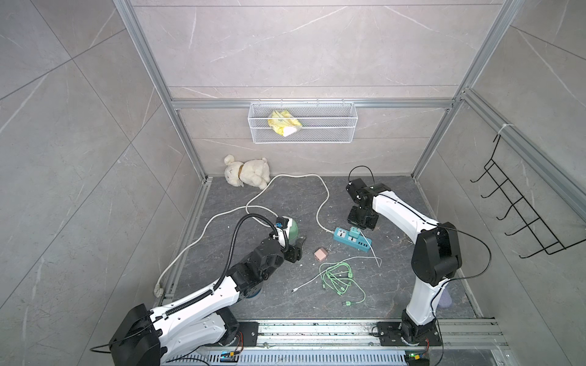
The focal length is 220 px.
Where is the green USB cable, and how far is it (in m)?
(336, 277), 0.822 m
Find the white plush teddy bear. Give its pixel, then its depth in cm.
(252, 172), 112.3 cm
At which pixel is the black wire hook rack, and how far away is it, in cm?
(550, 244), 59.3 cm
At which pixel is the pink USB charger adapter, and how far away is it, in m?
(320, 254), 0.920 m
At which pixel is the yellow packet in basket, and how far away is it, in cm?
(283, 122), 86.6 cm
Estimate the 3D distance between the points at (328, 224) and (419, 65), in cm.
73.2
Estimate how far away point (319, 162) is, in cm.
121.9
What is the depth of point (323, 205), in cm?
110.0
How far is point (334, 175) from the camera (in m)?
1.231
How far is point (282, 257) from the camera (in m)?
0.587
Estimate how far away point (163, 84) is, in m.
0.869
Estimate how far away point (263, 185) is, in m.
1.154
